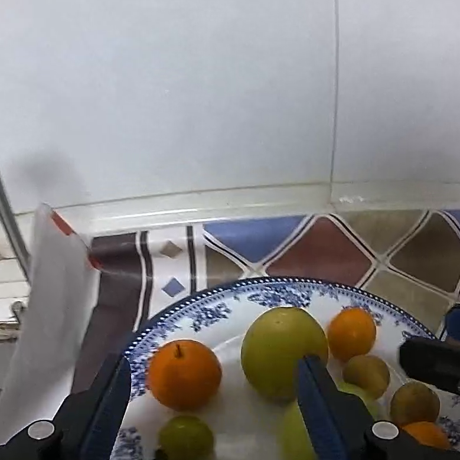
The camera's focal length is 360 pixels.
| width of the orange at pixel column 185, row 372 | 4 cm |
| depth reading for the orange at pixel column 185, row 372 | 18 cm |
